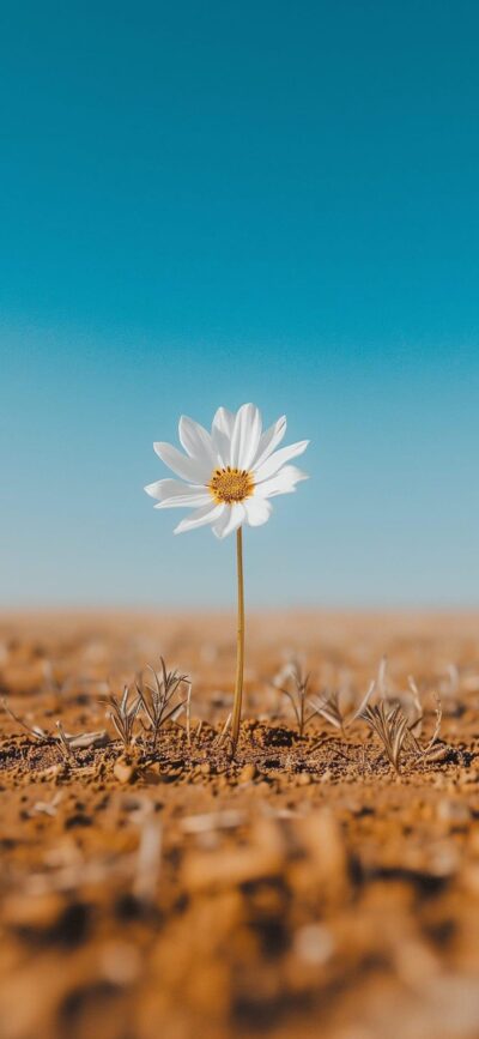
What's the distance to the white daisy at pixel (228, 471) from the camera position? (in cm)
About 39.2 cm
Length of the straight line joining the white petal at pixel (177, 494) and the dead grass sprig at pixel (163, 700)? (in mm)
About 81 mm
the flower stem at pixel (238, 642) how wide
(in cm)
About 0.3 cm
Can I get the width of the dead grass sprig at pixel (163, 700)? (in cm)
About 2.0 cm
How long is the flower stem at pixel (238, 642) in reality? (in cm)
About 8.4 cm
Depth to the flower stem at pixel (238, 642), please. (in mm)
About 383 mm
